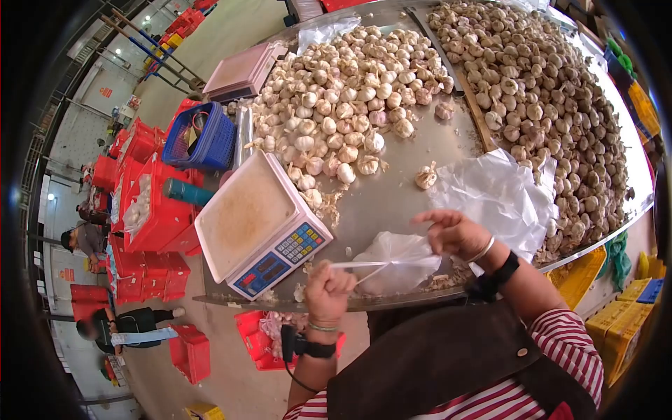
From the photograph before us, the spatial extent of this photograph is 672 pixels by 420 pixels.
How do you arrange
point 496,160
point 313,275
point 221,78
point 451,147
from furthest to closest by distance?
point 221,78, point 451,147, point 496,160, point 313,275

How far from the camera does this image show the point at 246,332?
1.117 metres

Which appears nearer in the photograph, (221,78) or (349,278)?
(349,278)

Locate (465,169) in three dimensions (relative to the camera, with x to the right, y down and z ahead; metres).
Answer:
(0.303, -0.105, 0.467)

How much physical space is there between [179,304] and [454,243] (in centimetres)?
245.4

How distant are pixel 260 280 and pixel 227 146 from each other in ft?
1.600

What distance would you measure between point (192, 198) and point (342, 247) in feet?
1.653

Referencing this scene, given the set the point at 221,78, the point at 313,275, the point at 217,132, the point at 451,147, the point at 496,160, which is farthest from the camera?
the point at 221,78

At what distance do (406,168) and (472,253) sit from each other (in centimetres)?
31.1

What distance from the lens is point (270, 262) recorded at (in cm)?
53.1

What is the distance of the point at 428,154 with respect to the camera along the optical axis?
0.526 meters

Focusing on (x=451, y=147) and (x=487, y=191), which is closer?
(x=487, y=191)

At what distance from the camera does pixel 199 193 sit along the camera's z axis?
0.603 metres

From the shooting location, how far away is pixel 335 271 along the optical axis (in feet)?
1.134

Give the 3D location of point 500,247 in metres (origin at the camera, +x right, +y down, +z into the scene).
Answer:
(0.254, 0.058, 0.276)

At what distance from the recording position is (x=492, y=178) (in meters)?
0.429

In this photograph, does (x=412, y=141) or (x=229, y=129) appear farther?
(x=229, y=129)

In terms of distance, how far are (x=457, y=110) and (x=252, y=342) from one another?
157.8 cm

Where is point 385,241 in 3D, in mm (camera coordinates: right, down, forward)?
(79, 56, 399)

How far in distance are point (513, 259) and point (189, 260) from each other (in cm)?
248.1

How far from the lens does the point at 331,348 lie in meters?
0.333

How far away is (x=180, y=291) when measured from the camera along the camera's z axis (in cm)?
159.2

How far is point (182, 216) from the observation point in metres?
0.960
